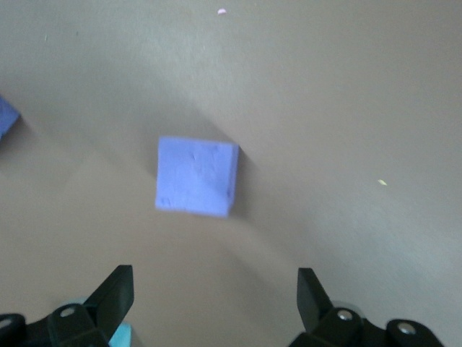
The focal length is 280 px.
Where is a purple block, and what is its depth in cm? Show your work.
Pixel: (196, 169)
Edges: (192, 212), (199, 140)
Size in the image = sqrt((199 - 192)^2 + (212 - 140)^2) = 72 px
Physical size ≈ 6.1 cm
Depth = focal length * physical size / size in the image = 280 * 6.1 / 72 = 23.7 cm
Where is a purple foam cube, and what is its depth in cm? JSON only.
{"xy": [9, 115], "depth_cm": 28.8}
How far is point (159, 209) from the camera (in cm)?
29.9
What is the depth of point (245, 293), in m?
0.305
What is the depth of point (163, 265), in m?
0.308
